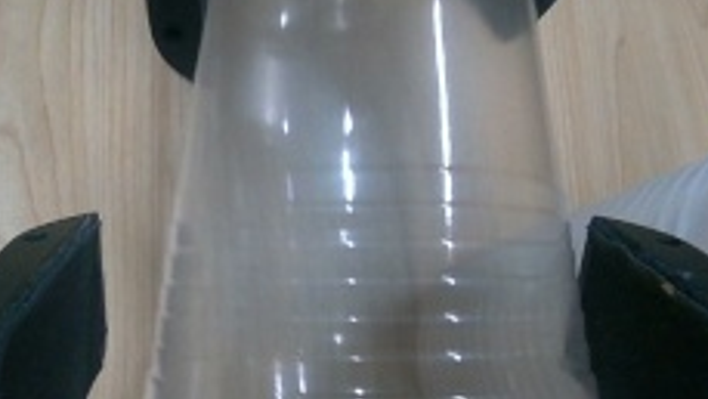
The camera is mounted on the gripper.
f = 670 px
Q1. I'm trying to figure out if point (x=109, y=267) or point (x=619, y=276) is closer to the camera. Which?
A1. point (x=619, y=276)

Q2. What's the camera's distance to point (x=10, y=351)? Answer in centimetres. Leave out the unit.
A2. 6

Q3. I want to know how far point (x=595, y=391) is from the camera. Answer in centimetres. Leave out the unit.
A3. 9

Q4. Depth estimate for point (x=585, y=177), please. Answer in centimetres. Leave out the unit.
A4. 25

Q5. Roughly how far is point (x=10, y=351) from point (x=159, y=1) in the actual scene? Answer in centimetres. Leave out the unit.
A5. 5

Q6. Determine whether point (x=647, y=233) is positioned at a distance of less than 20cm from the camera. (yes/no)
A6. Yes

